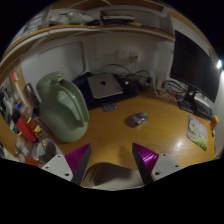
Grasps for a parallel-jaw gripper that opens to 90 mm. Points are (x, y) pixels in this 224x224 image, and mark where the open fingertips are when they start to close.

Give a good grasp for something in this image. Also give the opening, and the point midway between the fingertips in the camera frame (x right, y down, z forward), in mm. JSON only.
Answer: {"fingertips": [[133, 113], [144, 126]], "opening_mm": 89, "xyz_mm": [129, 40, 408]}

